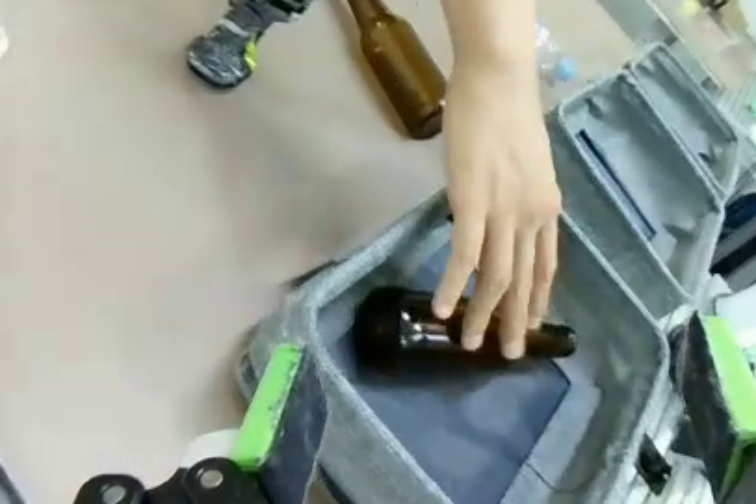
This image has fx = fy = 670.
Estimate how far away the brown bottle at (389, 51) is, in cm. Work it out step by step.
Actual size ≈ 5.1 cm
Endpoints: (370, 63), (417, 36)
Size in pixels = √((417 - 370)² + (63 - 36)²) = 54 px
Depth = focal length × actual size / size in pixels = 670 × 5.1 / 54 = 63.3 cm
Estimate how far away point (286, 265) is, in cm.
45.4
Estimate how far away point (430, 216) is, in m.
0.471
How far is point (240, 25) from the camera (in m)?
0.476
